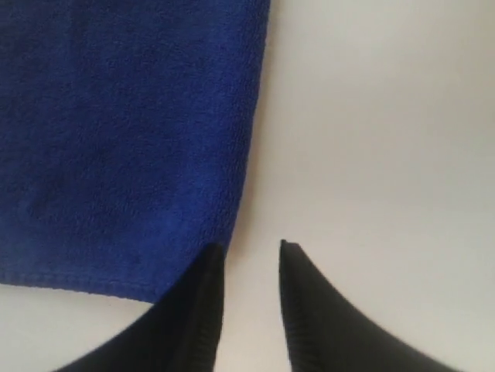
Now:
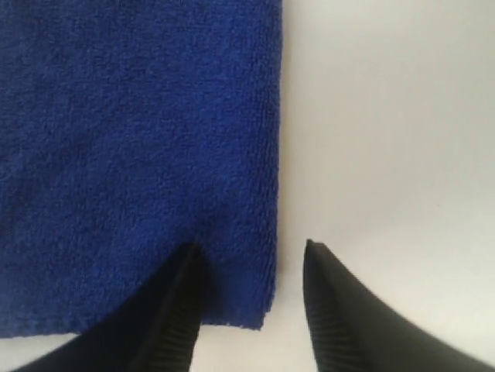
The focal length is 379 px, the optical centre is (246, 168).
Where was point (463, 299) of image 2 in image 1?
[411, 300]
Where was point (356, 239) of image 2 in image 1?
[326, 242]
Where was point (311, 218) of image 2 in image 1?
[292, 222]
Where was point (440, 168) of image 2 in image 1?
[398, 193]
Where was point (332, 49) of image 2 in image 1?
[319, 94]
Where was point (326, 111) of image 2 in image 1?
[311, 141]
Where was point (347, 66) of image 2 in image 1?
[330, 107]
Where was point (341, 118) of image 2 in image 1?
[322, 147]
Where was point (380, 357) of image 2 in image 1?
on the gripper
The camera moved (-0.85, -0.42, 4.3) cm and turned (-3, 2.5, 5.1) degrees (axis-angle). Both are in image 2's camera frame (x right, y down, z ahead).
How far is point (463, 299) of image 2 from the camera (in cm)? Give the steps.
In image 1: (411, 300)
Lens distortion: small
With the camera's turn undone = (411, 300) rotated by (3, -2.5, -5.1) degrees = (399, 262)
Disparity in x = 399 - 463 = -64 px
Pixels from centre = 399 - 246 = 153 px
Depth = (focal length × move right - pixels from centre × move ahead) / disparity = (379 × (-0.85) - 153 × 4.3) / (-64) = (-322.15 - 657.9) / (-64) = -980.05 / (-64) = 15.3 cm
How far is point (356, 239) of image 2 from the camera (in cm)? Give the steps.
In image 1: (326, 242)
Lens distortion: small
With the camera's turn undone = (326, 242) rotated by (3, -2.5, -5.1) degrees = (314, 215)
Disparity in x = 314 - 356 = -42 px
Pixels from centre = 314 - 246 = 68 px
Depth = (focal length × move right - pixels from centre × move ahead) / disparity = (379 × (-0.85) - 68 × 4.3) / (-42) = (-322.15 - 292.4) / (-42) = -614.55 / (-42) = 14.6 cm
